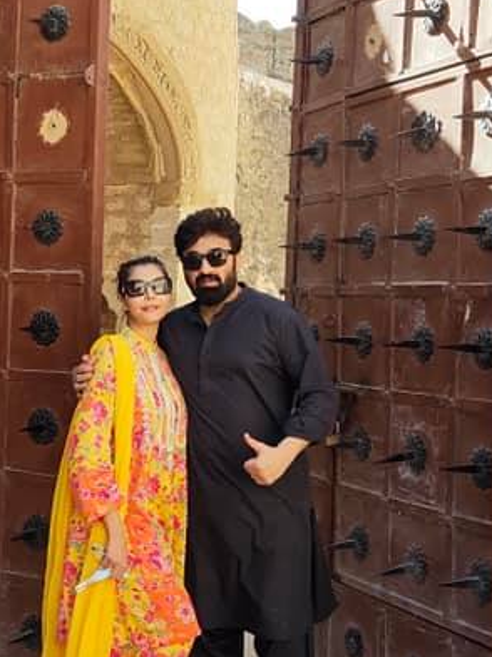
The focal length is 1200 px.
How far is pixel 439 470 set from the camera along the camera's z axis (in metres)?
3.81

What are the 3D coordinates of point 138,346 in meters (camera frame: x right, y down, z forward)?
(-0.29, 0.05, 3.17)

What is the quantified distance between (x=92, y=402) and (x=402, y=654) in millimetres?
1569

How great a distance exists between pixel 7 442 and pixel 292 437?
132cm

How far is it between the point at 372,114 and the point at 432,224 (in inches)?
22.2

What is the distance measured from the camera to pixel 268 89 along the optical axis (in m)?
13.5

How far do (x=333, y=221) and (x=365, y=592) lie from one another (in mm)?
1302

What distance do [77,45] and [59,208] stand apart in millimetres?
532

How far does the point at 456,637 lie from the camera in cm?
375

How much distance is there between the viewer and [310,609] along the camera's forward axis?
10.3 ft

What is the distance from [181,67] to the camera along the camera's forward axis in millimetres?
9649

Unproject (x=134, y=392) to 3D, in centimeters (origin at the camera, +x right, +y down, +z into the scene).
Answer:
(-29, 16, 309)

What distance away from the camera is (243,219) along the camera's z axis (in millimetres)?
12977

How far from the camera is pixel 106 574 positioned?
9.79 feet

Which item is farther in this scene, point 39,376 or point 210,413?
point 39,376

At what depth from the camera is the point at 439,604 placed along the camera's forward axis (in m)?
3.83

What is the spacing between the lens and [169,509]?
3.15 metres

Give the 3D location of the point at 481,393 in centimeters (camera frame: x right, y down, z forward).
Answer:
(68, 19, 363)

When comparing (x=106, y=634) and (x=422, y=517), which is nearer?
(x=106, y=634)

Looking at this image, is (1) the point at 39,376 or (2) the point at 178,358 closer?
(2) the point at 178,358

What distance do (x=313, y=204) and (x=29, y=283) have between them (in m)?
1.17
